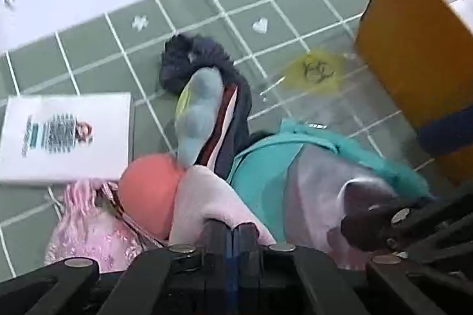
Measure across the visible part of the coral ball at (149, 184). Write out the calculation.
Actual span ≈ 4.7 cm
Edges: (139, 226), (157, 154)
Span in pixels = sqrt((157 - 139)^2 + (226 - 154)^2) = 74 px
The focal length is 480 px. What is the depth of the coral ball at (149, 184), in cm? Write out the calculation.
Distance = focal length * actual span / span in pixels = 480 * 4.7 / 74 = 30.5 cm
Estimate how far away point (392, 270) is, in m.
0.09
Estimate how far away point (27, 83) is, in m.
0.36
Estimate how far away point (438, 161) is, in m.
0.35
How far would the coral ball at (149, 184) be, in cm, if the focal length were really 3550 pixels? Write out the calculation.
Distance = focal length * actual span / span in pixels = 3550 * 4.7 / 74 = 225.5 cm
